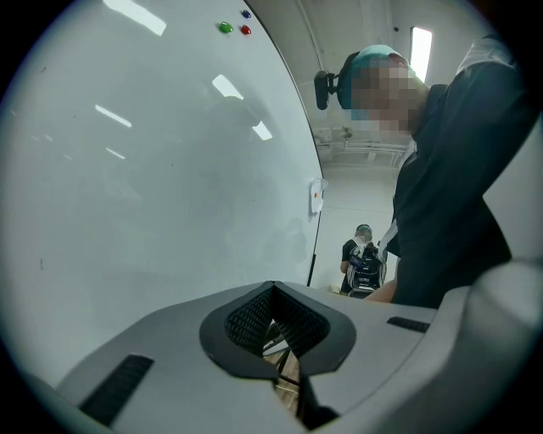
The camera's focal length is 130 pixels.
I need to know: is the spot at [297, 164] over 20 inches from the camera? No.
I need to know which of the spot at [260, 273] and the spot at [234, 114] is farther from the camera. spot at [260, 273]
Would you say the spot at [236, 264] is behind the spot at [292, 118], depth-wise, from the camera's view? No.
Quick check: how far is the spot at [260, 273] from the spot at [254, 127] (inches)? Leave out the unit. 12.5
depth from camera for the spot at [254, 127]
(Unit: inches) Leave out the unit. 8.5
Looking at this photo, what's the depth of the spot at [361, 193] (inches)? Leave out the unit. 88.1
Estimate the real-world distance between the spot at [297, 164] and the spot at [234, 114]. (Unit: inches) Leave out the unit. 12.0
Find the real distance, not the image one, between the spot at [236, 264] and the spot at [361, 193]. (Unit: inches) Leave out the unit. 110.0
